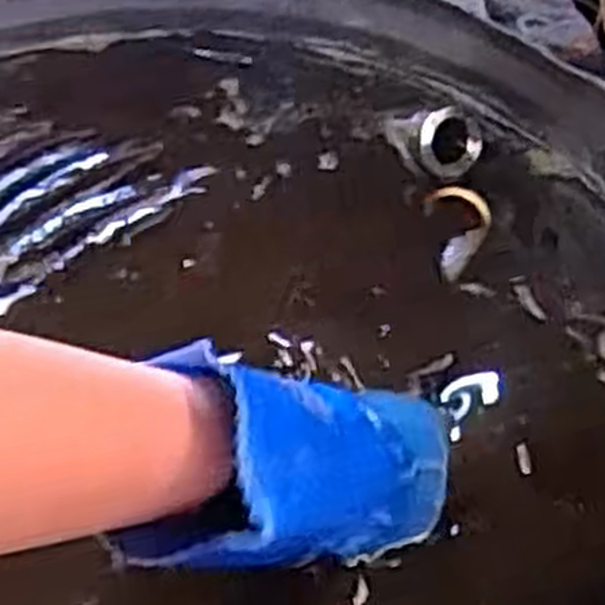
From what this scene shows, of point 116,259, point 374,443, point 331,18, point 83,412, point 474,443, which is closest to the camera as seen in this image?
point 83,412

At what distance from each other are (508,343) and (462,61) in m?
0.156

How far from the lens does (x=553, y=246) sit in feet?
1.701

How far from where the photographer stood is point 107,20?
592 millimetres

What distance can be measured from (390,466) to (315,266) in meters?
0.130

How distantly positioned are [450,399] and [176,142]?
198 mm

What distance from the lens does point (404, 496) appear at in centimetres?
42.7

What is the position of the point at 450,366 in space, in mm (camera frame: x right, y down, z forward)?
(68, 30, 496)

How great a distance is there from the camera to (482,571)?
435 mm

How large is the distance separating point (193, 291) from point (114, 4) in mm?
181

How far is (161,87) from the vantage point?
596 mm

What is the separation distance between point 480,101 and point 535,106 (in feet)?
0.111

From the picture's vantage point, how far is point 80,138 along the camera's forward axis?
563 millimetres

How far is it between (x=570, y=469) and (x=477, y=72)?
21.4cm

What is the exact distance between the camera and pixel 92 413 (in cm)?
33.7

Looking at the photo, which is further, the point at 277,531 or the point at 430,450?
the point at 430,450

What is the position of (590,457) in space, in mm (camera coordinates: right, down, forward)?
(124, 66, 459)

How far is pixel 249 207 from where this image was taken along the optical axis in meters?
0.542

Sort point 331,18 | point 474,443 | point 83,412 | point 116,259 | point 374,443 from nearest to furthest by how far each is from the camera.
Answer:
point 83,412, point 374,443, point 474,443, point 116,259, point 331,18

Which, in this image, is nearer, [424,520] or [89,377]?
[89,377]

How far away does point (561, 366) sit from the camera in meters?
0.484

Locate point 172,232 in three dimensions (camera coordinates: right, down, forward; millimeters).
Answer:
(-63, -34, 528)
